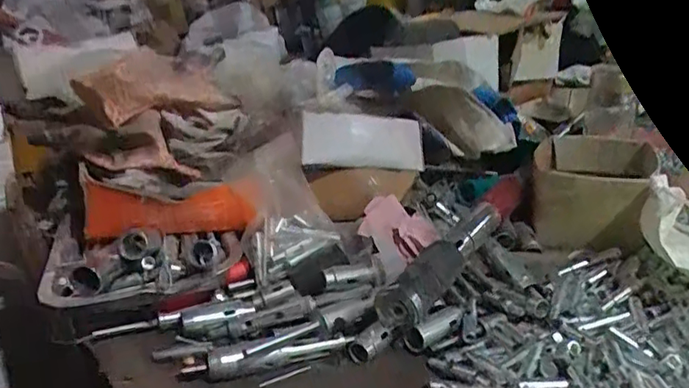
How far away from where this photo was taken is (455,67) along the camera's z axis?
759 millimetres

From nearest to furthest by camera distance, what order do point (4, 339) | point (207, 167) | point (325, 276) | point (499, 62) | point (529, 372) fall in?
point (529, 372) → point (325, 276) → point (207, 167) → point (499, 62) → point (4, 339)

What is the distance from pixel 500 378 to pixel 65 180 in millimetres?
492

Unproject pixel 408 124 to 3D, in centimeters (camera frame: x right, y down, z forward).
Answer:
(8.0, -8.6, 71.7)

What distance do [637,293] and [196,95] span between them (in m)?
0.495

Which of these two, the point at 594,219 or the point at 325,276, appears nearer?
the point at 325,276

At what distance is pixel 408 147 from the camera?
72.0 centimetres

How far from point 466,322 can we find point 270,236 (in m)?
0.214

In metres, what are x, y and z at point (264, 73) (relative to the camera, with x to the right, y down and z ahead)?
(-0.105, -0.159, 0.762)

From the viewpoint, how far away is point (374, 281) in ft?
1.870

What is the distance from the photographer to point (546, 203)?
0.679 m

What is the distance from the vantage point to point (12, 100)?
2.268 ft

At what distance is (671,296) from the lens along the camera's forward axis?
54.0cm

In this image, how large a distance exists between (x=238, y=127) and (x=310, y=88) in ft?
0.374

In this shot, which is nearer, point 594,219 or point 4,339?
point 594,219

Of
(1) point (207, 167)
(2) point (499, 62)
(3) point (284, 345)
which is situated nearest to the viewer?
(3) point (284, 345)

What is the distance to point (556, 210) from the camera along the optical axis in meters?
0.680

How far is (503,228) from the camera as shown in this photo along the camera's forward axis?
69.7cm

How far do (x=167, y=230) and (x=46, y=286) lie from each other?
0.119 m

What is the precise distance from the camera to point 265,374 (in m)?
0.484

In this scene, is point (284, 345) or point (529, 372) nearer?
point (529, 372)

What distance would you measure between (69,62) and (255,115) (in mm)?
212

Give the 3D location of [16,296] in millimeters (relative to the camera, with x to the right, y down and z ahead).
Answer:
(-549, 172, 969)
